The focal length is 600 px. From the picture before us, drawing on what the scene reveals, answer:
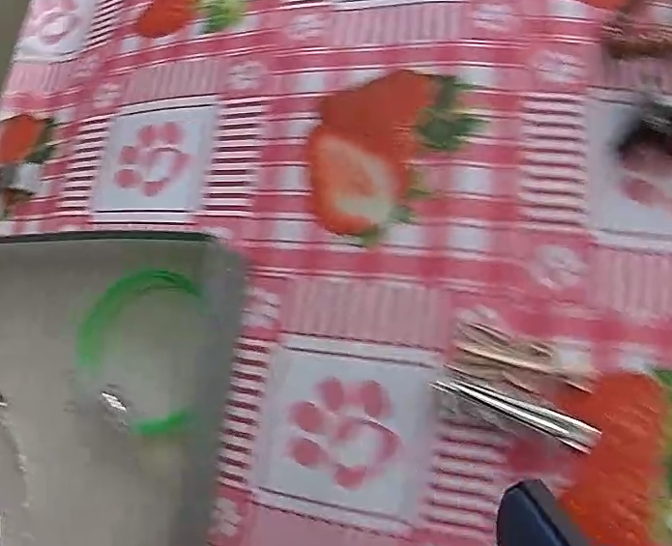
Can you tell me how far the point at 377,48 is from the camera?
0.920 feet

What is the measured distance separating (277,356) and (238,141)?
0.111 m

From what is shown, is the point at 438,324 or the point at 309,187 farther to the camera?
the point at 309,187

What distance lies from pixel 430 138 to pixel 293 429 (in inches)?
5.49

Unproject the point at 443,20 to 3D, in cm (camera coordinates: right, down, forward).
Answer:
(5.6, -12.4, 27.3)

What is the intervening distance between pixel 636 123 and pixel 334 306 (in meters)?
0.152

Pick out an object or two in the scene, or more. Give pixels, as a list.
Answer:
- brown ring (654, 21)

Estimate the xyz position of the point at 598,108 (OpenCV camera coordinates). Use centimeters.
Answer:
(11.8, -7.3, 23.8)

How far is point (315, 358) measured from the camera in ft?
0.815

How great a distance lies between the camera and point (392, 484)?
224 millimetres

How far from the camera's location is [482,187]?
24.6cm

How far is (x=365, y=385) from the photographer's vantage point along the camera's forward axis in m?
0.238

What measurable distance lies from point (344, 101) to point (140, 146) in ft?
0.386

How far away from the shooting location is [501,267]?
0.769 feet

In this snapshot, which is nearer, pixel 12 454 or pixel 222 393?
pixel 222 393

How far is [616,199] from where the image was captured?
0.743 feet

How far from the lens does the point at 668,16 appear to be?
235 millimetres

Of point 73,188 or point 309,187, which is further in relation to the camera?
point 73,188
